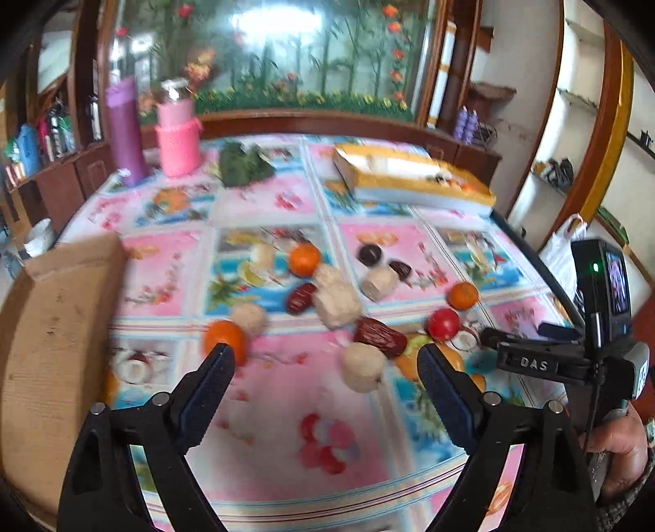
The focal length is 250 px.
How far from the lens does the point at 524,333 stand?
0.220 metres

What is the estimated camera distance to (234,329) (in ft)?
0.529

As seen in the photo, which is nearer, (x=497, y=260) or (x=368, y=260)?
(x=368, y=260)

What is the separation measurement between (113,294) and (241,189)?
24.9 centimetres

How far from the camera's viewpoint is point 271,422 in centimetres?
14.6

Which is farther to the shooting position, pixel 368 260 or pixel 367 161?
pixel 367 161

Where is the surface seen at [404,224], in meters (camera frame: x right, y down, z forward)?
(0.109, -0.072, 0.337)

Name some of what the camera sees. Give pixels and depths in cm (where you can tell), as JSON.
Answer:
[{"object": "pale cut chunk", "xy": [362, 366], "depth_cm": 16.0}, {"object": "small orange", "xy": [225, 338]}, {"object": "elongated red date", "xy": [379, 337], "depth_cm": 17.9}]

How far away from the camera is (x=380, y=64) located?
39.82 inches

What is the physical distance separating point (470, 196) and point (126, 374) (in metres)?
0.526

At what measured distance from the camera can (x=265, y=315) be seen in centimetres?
18.9

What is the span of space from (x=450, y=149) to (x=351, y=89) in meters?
0.680

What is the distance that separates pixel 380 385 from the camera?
0.173m

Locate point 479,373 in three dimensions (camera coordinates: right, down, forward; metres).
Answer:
(0.137, 0.088, 0.183)

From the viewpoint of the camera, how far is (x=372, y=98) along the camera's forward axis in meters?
1.148

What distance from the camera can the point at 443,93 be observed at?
119.0 cm

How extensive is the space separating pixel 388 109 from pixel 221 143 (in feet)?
3.650

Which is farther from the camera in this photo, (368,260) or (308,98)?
(308,98)
